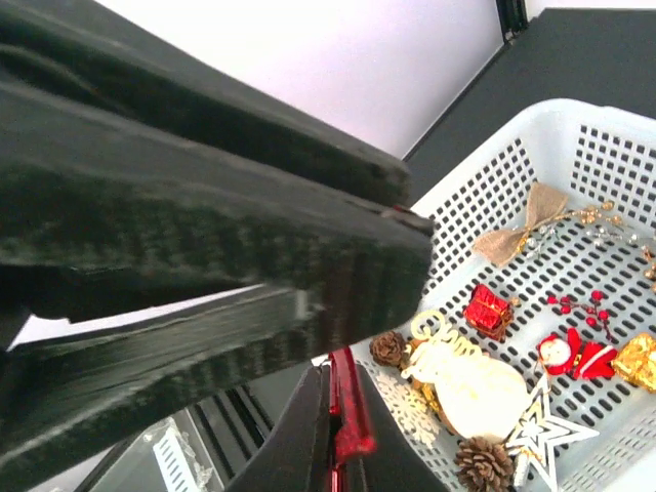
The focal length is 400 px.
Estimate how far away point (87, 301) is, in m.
0.079
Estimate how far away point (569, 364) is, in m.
0.342
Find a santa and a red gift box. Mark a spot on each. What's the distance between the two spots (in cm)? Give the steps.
Santa: pixel (586, 361), depth ≈ 33.6 cm
Red gift box: pixel (488, 313), depth ≈ 37.5 cm
Difference in the image plane ≈ 7.7 cm
Depth difference = 37.5 - 33.6 = 3.9 cm
Total distance = √(difference in the image plane² + depth difference²) = √(7.7² + 3.9²) = 8.6 cm
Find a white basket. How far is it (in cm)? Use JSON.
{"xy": [584, 149], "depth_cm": 38.2}
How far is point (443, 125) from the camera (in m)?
0.595
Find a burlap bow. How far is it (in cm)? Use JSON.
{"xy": [499, 245], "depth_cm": 42.3}
